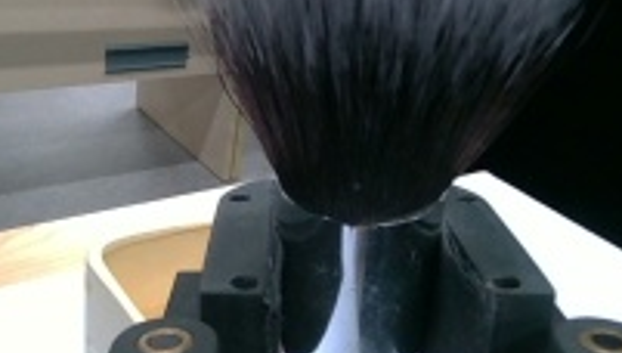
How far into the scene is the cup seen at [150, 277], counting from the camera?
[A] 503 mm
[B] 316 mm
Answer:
B
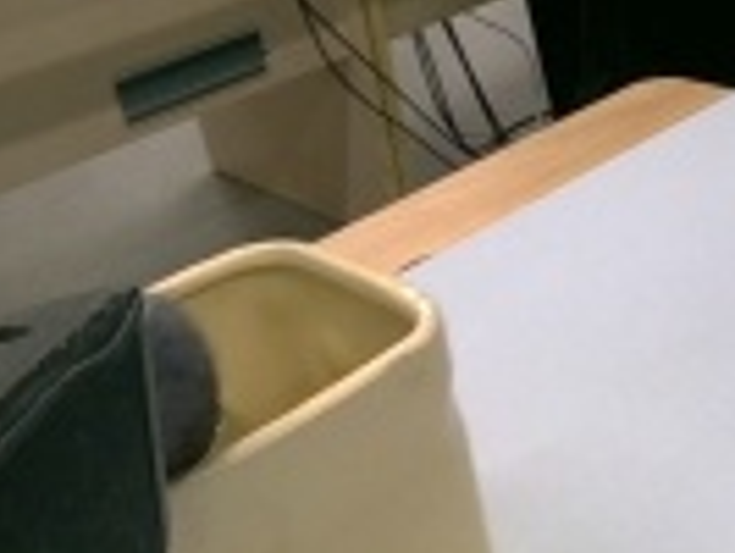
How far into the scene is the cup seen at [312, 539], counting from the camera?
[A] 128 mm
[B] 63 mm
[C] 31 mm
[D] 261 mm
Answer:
D
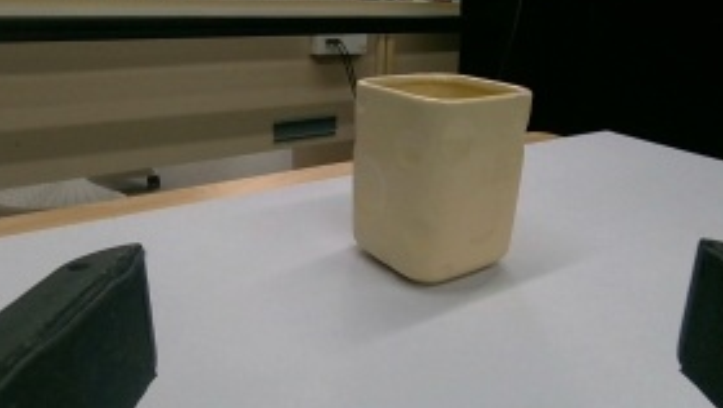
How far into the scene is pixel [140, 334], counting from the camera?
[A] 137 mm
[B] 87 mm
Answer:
B
